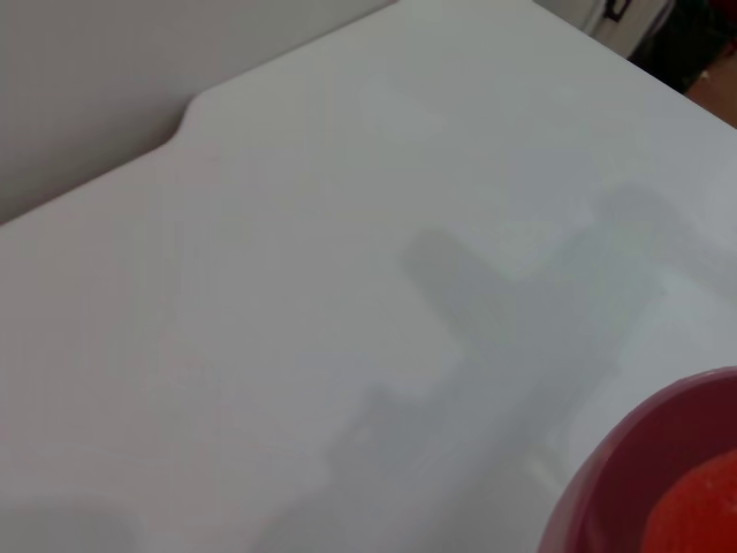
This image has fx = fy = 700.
(1) Which has the larger depth value, the surface at (348, 527) or the surface at (469, 353)?
Solution: the surface at (469, 353)
(2) The surface at (114, 198) is it farther from camera than the surface at (138, 365)? Yes or no?
Solution: yes
(3) Between the surface at (138, 365) and the surface at (278, 90), what's the distance? A rough figure will do.
Solution: approx. 23cm
(4) Distance from camera to the surface at (156, 287): does it exceed 50cm? Yes or no?
Solution: no
(5) what is distance of the surface at (375, 91) to the camera
A rough figure will do.
Solution: approx. 50cm
(6) Let me know the depth of the surface at (278, 90). A rough figure will do.
Solution: approx. 47cm
